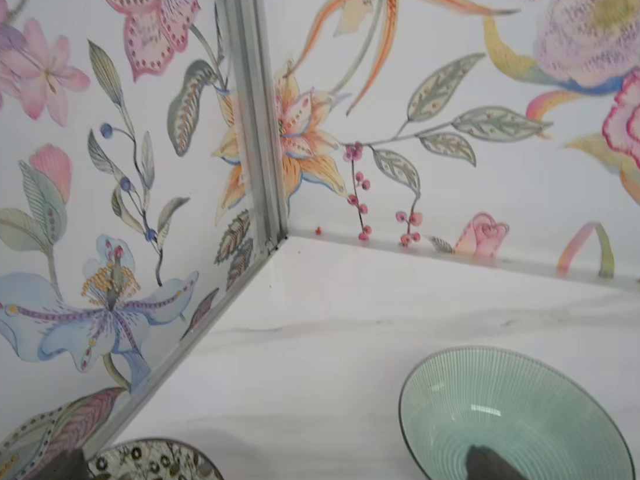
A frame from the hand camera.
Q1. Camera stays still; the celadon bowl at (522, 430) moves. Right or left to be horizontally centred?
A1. left

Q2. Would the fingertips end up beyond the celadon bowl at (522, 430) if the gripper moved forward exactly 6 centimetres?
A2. nope

